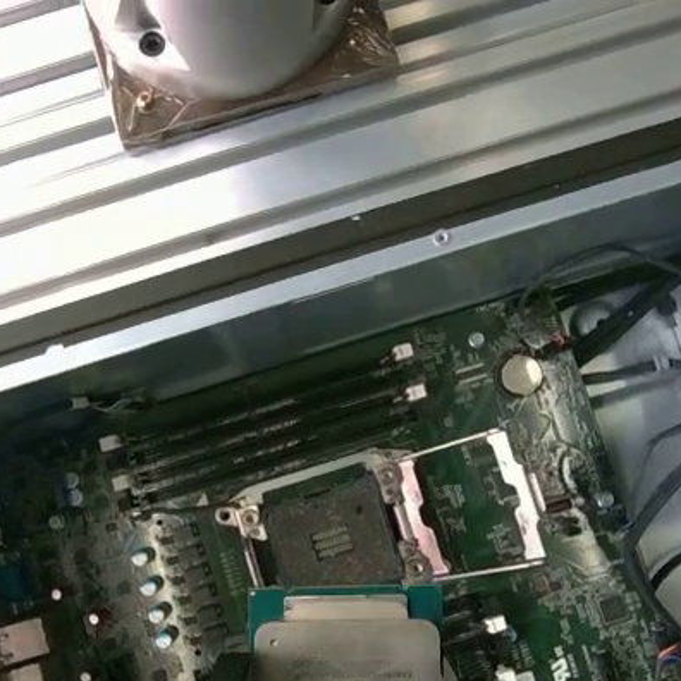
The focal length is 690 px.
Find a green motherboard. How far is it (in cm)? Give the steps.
Location: (145, 520)
Opposite edges: (51, 646), (622, 513)
Size in the image = √((622 - 51)² + (646 - 513)²) = 586 px
Physical size ≈ 28.3 cm
Distance = focal length · physical size / size in the image = 690 · 28.3 / 586 = 33.3 cm
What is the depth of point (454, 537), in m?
0.336
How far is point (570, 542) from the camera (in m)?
0.334
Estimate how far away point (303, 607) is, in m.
0.160
